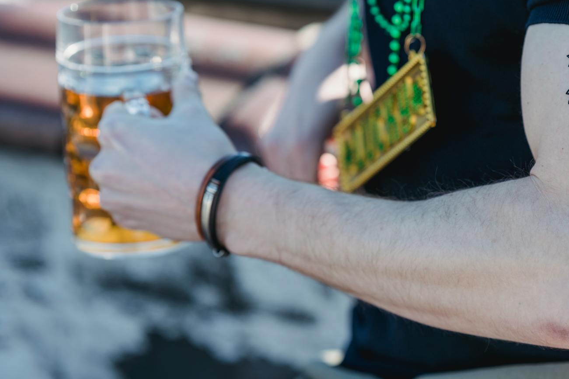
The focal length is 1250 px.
If you measured the beer mug at 103,78 with a tape, what would you get along its longest side?

I make the beer mug at 103,78 about 0.201 m.

Determine the length of the black wristband at 217,195.

Approximately 0.067 m.

Camera-to-beer mug at 103,78 range?

Approximately 0.962 m.

What distance is the gold glitter pendant at 385,124 from the camera at?

Roughly 0.972 m from the viewpoint.

